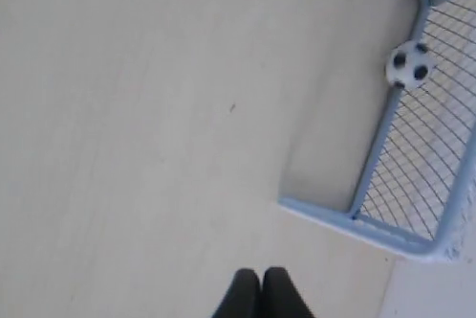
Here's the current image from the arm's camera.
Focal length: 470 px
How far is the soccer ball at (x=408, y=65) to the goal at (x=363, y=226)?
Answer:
I get 16.0 centimetres.
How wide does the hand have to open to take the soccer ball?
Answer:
3.5 centimetres wide.
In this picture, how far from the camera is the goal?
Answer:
Looks like 29.1 centimetres.
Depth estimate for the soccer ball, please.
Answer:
Approximately 38.1 centimetres.
